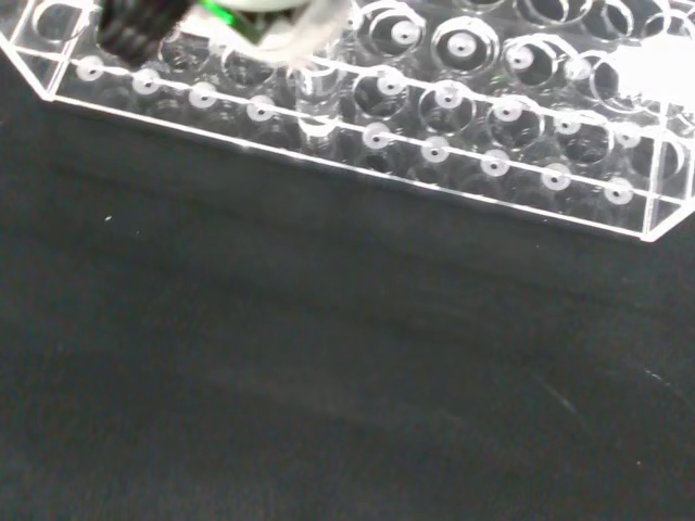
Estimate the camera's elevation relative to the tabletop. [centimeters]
It's 24.0 centimeters up.
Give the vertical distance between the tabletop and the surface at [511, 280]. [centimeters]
Its height is 0.0 centimeters.
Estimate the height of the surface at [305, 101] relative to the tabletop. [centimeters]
It's 2.5 centimeters up.
